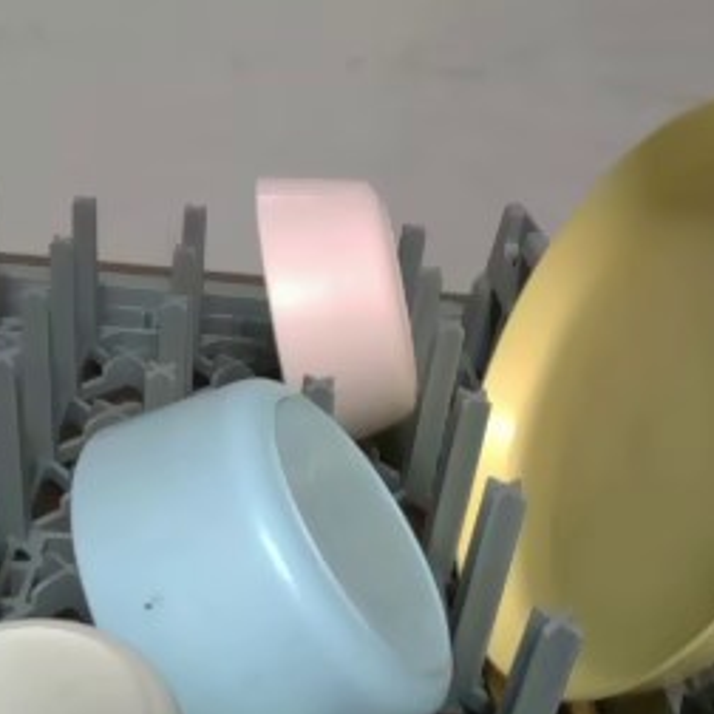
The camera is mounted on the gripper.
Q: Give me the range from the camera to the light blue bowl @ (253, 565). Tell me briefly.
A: Roughly 19.9 cm from the viewpoint.
